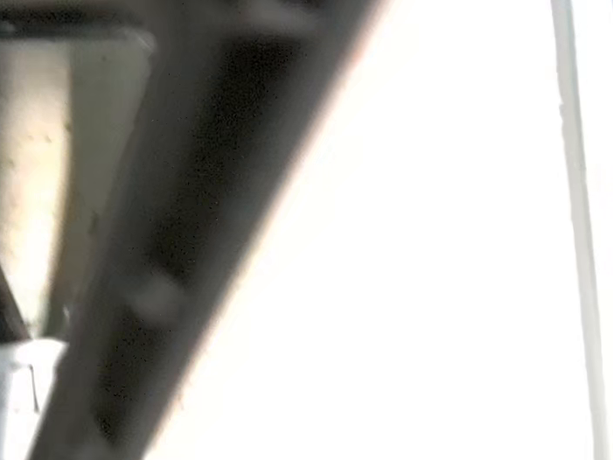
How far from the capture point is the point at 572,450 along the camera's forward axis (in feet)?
0.419

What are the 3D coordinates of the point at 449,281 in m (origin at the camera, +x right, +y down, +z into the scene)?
(0.026, 0.011, 0.128)

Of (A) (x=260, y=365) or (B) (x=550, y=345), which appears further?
(B) (x=550, y=345)

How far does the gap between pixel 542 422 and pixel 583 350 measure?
1.7cm

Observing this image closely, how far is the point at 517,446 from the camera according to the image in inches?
4.88

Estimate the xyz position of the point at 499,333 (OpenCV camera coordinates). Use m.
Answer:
(0.036, 0.020, 0.129)

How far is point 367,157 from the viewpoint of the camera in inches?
5.05

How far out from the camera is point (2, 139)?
102 mm

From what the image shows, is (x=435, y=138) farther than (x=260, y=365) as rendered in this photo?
Yes

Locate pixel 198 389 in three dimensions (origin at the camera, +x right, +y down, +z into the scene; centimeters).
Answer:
(-2.0, 2.7, 10.4)

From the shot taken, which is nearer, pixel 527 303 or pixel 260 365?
pixel 260 365

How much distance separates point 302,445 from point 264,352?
0.017 m

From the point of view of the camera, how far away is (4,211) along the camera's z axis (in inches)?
3.88

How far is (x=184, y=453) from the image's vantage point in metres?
0.100

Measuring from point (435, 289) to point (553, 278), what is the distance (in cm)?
2.5

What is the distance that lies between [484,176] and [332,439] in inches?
2.35

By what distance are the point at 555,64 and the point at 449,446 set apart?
0.079m

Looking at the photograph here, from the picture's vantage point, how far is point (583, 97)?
148mm

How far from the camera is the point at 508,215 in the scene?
13.6 centimetres

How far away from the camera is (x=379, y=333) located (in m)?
0.120

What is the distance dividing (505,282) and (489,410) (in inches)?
0.95
